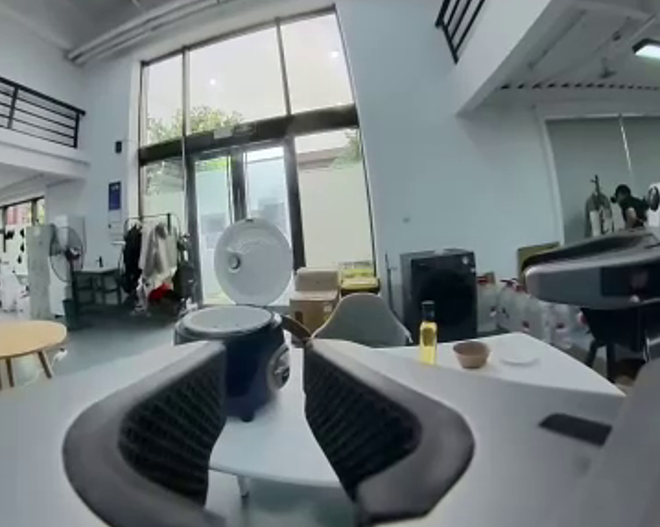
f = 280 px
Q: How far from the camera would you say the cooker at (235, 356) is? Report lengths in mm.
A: The camera is 651 millimeters from the cooker at (235, 356).
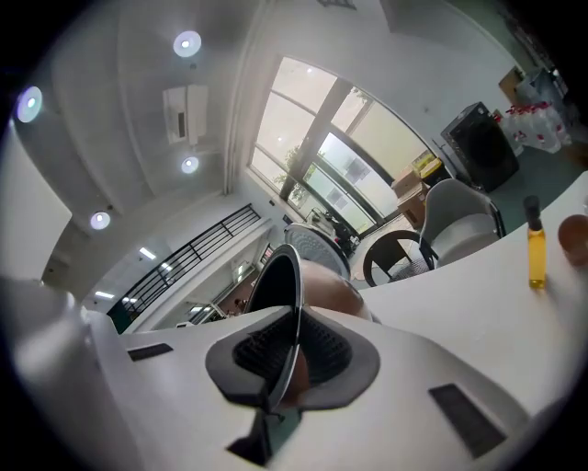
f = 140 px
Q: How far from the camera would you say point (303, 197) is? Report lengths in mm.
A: The camera is 4679 millimeters from point (303, 197).
